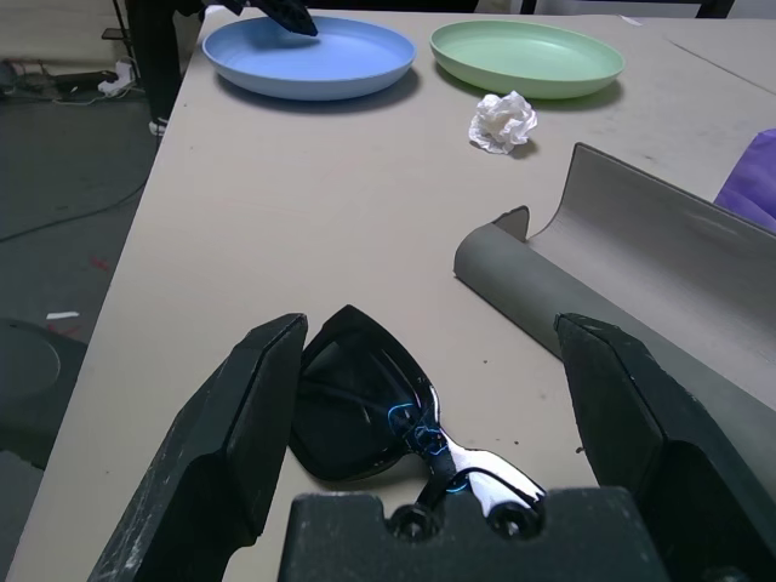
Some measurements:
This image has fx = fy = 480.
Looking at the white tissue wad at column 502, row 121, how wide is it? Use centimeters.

Roughly 4.1 cm.

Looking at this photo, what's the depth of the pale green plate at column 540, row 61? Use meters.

0.503 m from the camera.

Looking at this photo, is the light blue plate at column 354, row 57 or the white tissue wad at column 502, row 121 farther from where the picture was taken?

The light blue plate is further.

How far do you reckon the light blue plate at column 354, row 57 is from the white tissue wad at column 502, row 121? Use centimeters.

Around 21.0 cm, point to point.

